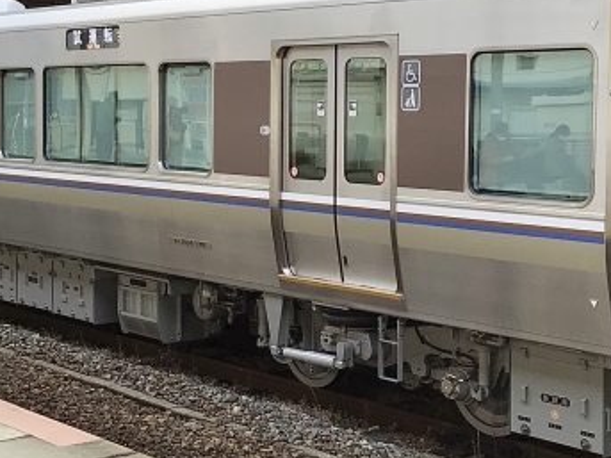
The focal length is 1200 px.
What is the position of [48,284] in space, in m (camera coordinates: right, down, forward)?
(-2.44, 0.53, 11.32)

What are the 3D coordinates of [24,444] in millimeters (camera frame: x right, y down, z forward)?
(-1600, 1225, 6785)

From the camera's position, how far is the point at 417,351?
7868mm

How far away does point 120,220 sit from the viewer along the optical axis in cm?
959

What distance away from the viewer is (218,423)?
27.0 ft

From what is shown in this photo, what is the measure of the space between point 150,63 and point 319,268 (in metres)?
2.29

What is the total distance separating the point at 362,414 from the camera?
8511 millimetres

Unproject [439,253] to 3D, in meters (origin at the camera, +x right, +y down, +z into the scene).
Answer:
(0.79, 0.15, 7.17)

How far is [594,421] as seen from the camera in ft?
22.3

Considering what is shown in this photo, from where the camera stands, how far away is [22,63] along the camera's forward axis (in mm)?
10545

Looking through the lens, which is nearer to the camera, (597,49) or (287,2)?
(597,49)

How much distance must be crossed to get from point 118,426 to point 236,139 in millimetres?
2130

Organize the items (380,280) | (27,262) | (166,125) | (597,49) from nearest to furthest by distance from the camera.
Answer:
(597,49), (380,280), (166,125), (27,262)

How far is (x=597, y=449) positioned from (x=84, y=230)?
193 inches

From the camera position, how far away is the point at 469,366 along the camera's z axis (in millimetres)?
7511

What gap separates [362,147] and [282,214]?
0.85 meters

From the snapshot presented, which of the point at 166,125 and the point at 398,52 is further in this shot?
the point at 166,125

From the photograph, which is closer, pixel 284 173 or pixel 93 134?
pixel 284 173

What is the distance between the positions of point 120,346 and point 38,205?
4.91ft

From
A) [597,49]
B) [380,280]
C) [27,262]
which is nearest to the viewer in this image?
[597,49]

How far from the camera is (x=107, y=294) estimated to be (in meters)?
10.8

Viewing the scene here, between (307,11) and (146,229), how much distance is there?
2.42m

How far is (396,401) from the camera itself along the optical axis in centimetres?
900
